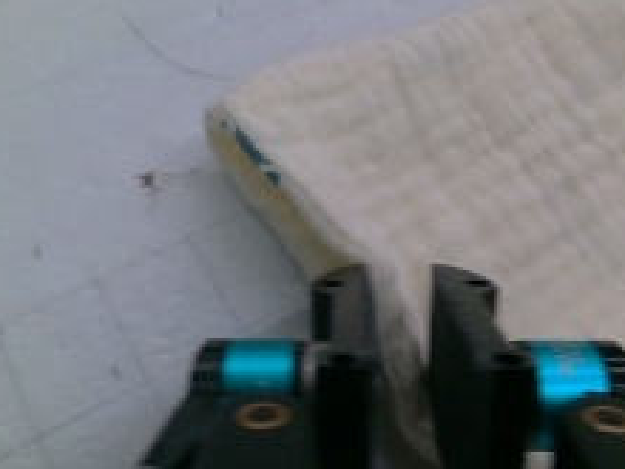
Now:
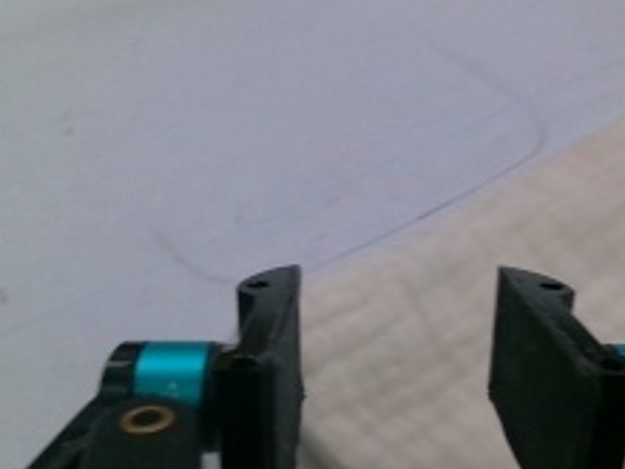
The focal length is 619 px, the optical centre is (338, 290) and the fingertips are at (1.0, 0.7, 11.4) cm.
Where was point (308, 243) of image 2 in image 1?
[292, 38]
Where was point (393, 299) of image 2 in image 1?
[379, 86]
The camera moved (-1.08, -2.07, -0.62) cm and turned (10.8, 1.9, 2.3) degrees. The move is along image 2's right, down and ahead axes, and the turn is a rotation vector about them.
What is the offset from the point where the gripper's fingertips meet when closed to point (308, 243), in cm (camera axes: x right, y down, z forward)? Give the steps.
Match in image 1: (292, 38)
Lens distortion: small
Without the rotation = (292, 38) rotated by (-10.8, -1.9, -2.3) degrees = (267, 167)
Disparity in y = 167 - 243 = -76 px
Pixels from centre = 167 - 290 = -123 px
Depth = (focal length * move down - pixels from centre * move ahead) / disparity = (619 * (-2.07) - (-123) * (-0.62)) / (-76) = (-1281.33 - 76.26) / (-76) = -1357.59 / (-76) = 17.9 cm
Right of the camera = (x - centre x) * depth / focal length = (308 - 338) * 17.9 / 619 = -0.9 cm
Down from the camera = (y - centre y) * depth / focal length = (243 - 290) * 17.9 / 619 = -1.4 cm
Offset = (right, down, depth) - fingertips = (-0.9, -1.4, 17.9) - (1.0, 0.7, 11.4) = (-1.9, -2.1, 6.5) cm
Between the fingers? no
